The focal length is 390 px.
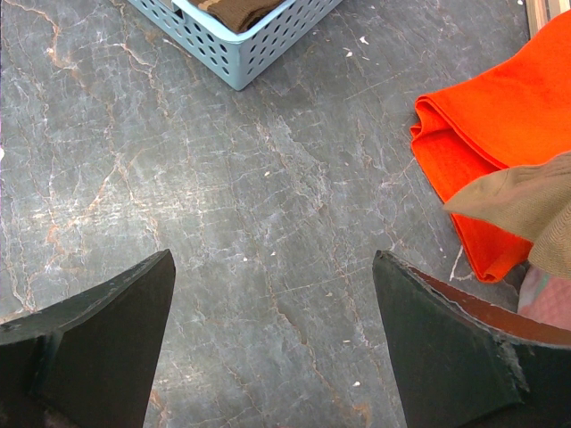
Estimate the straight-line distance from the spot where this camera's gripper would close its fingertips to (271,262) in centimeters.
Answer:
17.6

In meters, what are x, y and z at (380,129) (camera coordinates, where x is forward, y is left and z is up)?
(0.374, -0.092, 0.081)

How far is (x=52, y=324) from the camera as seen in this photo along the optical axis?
0.254 ft

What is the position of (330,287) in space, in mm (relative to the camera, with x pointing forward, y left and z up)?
(325, -38, -62)

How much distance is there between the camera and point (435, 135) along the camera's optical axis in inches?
14.51

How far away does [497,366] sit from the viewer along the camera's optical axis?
0.07m

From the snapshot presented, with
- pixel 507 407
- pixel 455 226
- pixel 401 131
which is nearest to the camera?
pixel 507 407

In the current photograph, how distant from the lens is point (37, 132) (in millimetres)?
330

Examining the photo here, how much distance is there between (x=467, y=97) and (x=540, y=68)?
0.07m

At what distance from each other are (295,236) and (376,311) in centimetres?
9.2

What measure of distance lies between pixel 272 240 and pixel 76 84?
0.23m

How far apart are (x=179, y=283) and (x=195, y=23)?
0.20m

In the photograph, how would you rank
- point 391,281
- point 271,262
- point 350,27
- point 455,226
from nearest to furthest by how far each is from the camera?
point 391,281, point 271,262, point 455,226, point 350,27

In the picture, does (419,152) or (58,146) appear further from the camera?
(419,152)

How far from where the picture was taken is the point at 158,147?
1.115 ft

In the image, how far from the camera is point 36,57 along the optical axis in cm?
34.9

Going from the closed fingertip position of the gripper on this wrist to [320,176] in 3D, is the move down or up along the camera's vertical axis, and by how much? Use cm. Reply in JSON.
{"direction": "up", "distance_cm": 5.1}

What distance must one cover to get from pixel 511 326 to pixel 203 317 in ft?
0.85

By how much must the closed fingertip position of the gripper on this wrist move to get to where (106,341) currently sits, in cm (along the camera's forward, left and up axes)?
(-6.0, 3.7, -1.3)

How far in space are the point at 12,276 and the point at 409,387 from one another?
0.31 metres

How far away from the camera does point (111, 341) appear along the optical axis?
92mm

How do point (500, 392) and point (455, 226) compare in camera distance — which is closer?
point (500, 392)

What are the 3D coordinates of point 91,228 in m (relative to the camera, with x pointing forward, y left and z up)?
(0.313, 0.160, -0.012)

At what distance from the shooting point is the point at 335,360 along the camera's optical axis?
0.31m

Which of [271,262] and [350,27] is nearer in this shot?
[271,262]

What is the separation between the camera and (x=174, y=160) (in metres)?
0.34

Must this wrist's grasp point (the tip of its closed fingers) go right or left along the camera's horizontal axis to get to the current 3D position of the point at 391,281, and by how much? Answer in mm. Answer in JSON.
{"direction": "right", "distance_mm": 40}
